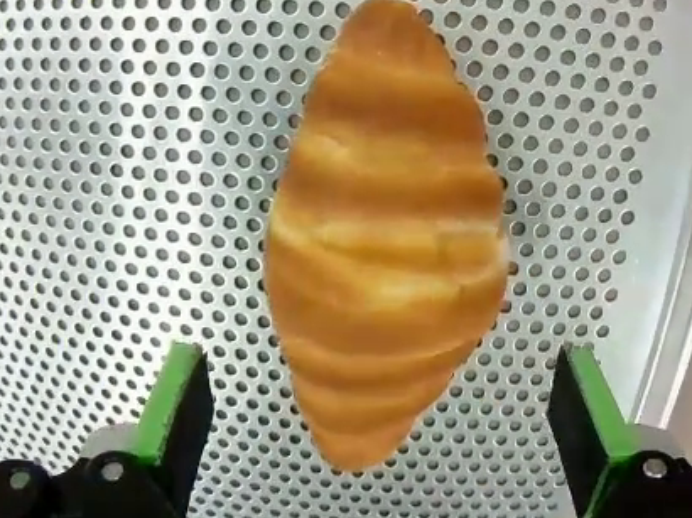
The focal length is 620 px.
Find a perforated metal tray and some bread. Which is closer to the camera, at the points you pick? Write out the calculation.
Perforated metal tray: at (41, 108), depth ≈ 19.0 cm
Bread: at (387, 262), depth ≈ 14.9 cm
Depths: 14.9 < 19.0
Closer: bread
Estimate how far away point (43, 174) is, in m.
0.20
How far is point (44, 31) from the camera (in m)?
0.18
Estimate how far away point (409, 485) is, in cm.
22.2
